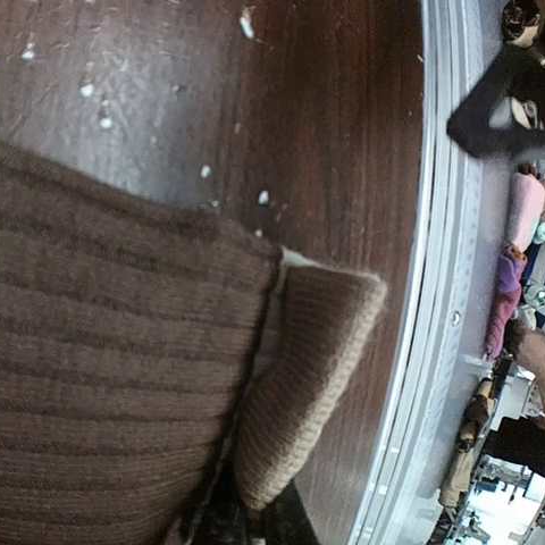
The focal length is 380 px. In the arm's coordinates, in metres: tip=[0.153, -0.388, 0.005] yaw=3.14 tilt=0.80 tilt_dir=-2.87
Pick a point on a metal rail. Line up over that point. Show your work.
Metal rail: at (439, 284)
Going straight down, the gripper lands at: (244, 474)
Offset right in the image ≈ 0.157 m
Offset up in the image ≈ 0.027 m
Image right, in the arm's axes = (cos(yaw), sin(yaw)) = (cos(3.14), sin(3.14)) = (-1.000, 0.002)
Image up, in the arm's axes = (-sin(yaw), cos(yaw)) = (-0.002, -1.000)
Move = offset right · image right + offset up · image up = 0.157 · (-1.000, 0.002) + 0.027 · (-0.002, -1.000) = (-0.157, -0.027) m
New position = tip + move = (0.153, -0.388) + (-0.157, -0.027) = (-0.004, -0.415) m
Distance to move = √((-0.157)² + (-0.027)²) = 0.159 m
Lined up before moving (within 0.02 m)? 0.159 ≥ 0.02, so no
